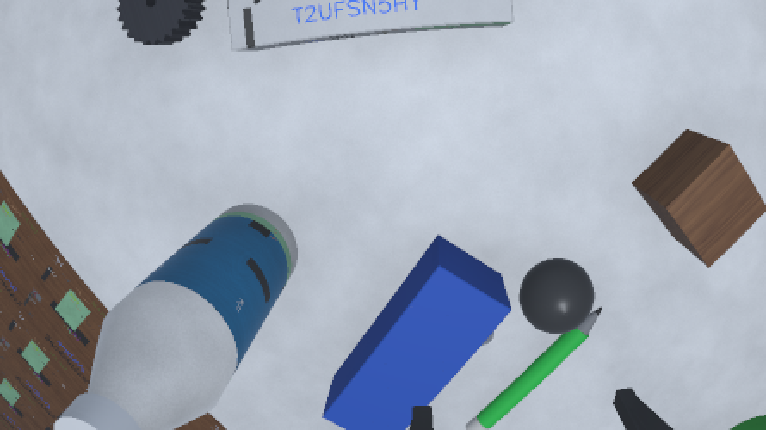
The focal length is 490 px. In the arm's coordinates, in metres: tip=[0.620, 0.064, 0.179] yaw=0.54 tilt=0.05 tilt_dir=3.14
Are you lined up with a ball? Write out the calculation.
Ball: at (556, 296)
Spot straight below the gripper: (486, 248)
Gap right in the picture ≈ 0.034 m
Gap up in the picture ≈ -0.012 m
Picture right, in the arm's axes = (cos(yaw), sin(yaw)) = (cos(0.54), sin(0.54)) = (0.858, 0.514)
Picture up, in the arm's axes = (-sin(yaw), cos(yaw)) = (-0.514, 0.858)
Move = gap right × picture right + gap up × picture up = 0.034 × (0.858, 0.514) + (-0.012) × (-0.514, 0.858) = (0.035, 0.007) m
Target = tip + move = (0.620, 0.064) + (0.035, 0.007) = (0.655, 0.071) m
Distance to move = √(0.035² + 0.007²) = 0.036 m
Lined up (within 0.02 m)? 0.036 ≥ 0.02, so no
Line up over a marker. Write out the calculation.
Marker: at (531, 377)
Spot straight below the gripper: (486, 248)
Gap right in the picture ≈ 0.032 m
Gap up in the picture ≈ -0.085 m
Picture right, in the arm's axes = (cos(yaw), sin(yaw)) = (cos(0.54), sin(0.54)) = (0.858, 0.514)
Picture up, in the arm's axes = (-sin(yaw), cos(yaw)) = (-0.514, 0.858)
Move = gap right × picture right + gap up × picture up = 0.032 × (0.858, 0.514) + (-0.085) × (-0.514, 0.858) = (0.071, -0.056) m
Target = tip + move = (0.620, 0.064) + (0.071, -0.056) = (0.691, 0.008) m
Distance to move = √(0.071² + (-0.056)²) = 0.090 m
Lined up before moving (within 0.02 m)? 0.090 ≥ 0.02, so no
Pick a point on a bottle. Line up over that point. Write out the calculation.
Bottle: at (178, 341)
Spot straight below the gripper: (486, 248)
Gap right in the picture ≈ -0.120 m
Gap up in the picture ≈ 0.018 m, ignoring height (the point only appears below the landing spot because of the viewpoint)
Picture right, in the arm's axes = (cos(yaw), sin(yaw)) = (cos(0.54), sin(0.54)) = (0.858, 0.514)
Picture up, in the arm's axes = (-sin(yaw), cos(yaw)) = (-0.514, 0.858)
Move = gap right × picture right + gap up × picture up = -0.120 × (0.858, 0.514) + 0.018 × (-0.514, 0.858) = (-0.112, -0.046) m
Target = tip + move = (0.620, 0.064) + (-0.112, -0.046) = (0.508, 0.018) m
Distance to move = √((-0.112)² + (-0.046)²) = 0.121 m
Lined up before moving (within 0.02 m)? 0.121 ≥ 0.02, so no
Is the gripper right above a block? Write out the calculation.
Block: at (417, 343)
Spot straight below the gripper: (486, 248)
Gap right in the picture ≈ -0.039 m
Gap up in the picture ≈ -0.035 m
Picture right, in the arm's axes = (cos(yaw), sin(yaw)) = (cos(0.54), sin(0.54)) = (0.858, 0.514)
Picture up, in the arm's axes = (-sin(yaw), cos(yaw)) = (-0.514, 0.858)
Move = gap right × picture right + gap up × picture up = -0.039 × (0.858, 0.514) + (-0.035) × (-0.514, 0.858) = (-0.015, -0.050) m
Target = tip + move = (0.620, 0.064) + (-0.015, -0.050) = (0.605, 0.014) m
Distance to move = √((-0.015)² + (-0.050)²) = 0.052 m
Lined up (within 0.02 m)? 0.052 ≥ 0.02, so no
